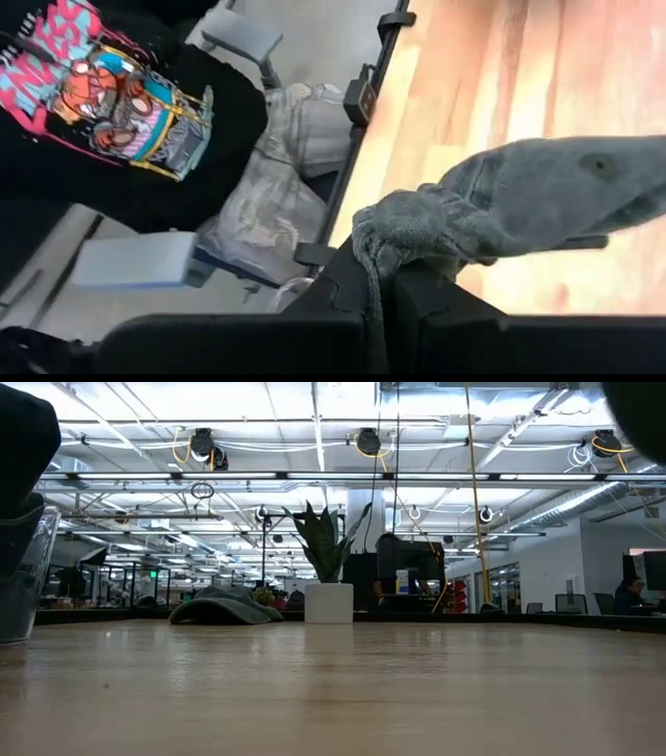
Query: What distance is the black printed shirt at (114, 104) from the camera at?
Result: 58.8cm.
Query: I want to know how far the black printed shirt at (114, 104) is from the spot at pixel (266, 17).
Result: 186.9cm.
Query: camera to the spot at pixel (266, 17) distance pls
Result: 218.0cm.
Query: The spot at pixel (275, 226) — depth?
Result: 71.5cm.
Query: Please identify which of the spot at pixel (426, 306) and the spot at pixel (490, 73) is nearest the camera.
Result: The spot at pixel (426, 306).
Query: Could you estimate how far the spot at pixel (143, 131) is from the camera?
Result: 62.1cm.
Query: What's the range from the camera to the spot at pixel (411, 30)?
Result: 53.9cm.
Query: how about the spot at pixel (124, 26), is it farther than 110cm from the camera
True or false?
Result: False.
